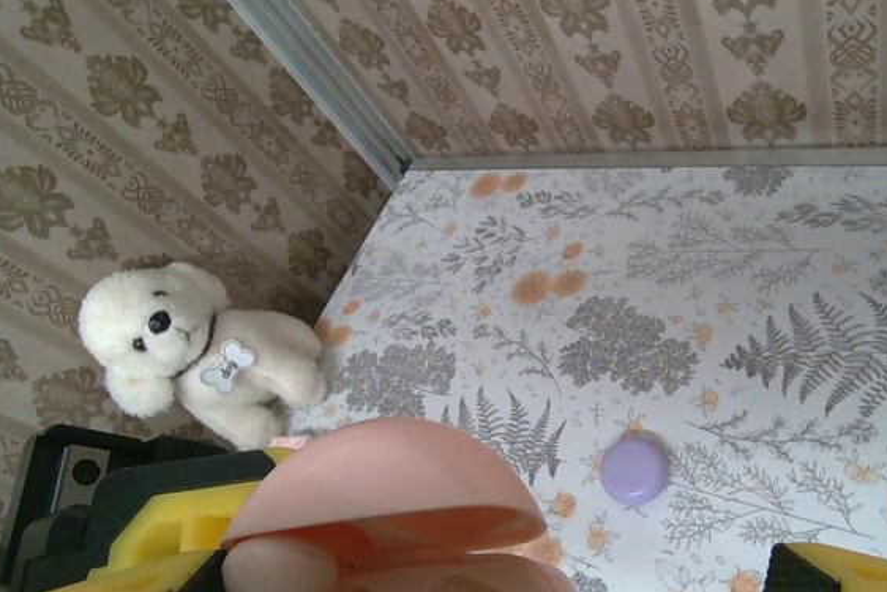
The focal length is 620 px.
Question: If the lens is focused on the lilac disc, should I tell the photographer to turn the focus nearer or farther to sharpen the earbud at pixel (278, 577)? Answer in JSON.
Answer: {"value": "nearer"}

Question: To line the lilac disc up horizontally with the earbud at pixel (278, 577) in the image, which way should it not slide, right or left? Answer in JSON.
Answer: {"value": "right"}

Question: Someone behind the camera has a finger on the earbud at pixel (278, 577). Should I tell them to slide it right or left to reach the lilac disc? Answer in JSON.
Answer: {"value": "right"}

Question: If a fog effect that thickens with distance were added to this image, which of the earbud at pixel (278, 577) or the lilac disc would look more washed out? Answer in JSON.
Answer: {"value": "the lilac disc"}

